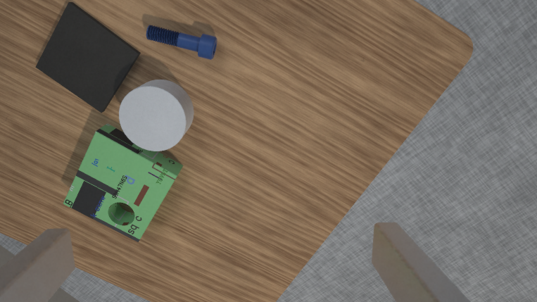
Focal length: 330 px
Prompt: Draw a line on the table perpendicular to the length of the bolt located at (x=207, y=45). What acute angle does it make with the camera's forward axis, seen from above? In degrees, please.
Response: 15°

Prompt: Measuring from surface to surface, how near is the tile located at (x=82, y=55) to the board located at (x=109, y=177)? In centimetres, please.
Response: 1.0 centimetres

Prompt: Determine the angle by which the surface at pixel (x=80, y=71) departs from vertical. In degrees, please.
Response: 90°

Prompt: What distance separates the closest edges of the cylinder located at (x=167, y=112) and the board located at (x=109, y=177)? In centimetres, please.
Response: 0.9 centimetres

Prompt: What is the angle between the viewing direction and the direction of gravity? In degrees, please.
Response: 23°

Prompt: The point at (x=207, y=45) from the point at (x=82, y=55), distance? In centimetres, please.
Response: 9.2 centimetres

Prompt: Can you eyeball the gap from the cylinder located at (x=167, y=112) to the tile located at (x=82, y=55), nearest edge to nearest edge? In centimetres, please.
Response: 1.2 centimetres

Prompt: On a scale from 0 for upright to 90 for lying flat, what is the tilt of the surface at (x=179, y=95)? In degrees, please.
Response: 0°

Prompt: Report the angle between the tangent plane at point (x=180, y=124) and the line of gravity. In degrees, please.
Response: 90°

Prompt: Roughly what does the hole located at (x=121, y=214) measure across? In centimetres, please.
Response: 2.1 centimetres

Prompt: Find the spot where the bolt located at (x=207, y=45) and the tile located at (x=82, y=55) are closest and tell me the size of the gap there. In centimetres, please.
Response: 1.4 centimetres

